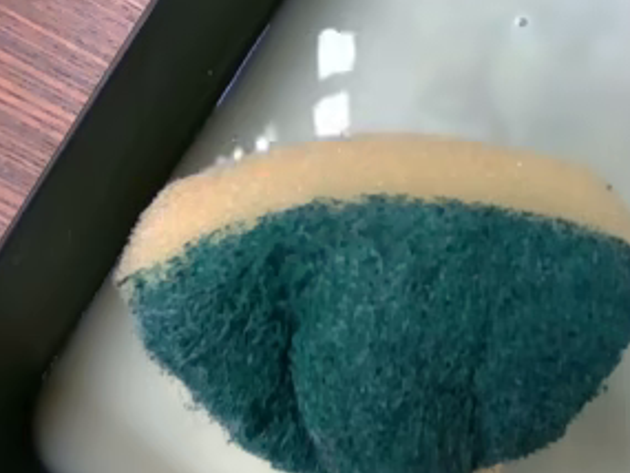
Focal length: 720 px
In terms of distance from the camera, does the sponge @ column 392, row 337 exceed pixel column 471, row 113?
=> No
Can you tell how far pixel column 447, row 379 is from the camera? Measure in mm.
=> Maybe 74 millimeters.
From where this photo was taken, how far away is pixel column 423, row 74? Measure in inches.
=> It's 6.4 inches away.
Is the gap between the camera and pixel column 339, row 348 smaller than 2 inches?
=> No
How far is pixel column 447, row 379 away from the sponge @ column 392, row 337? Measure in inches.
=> approx 0.3 inches
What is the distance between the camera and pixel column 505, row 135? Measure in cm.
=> It's roughly 16.1 centimeters from the lens.
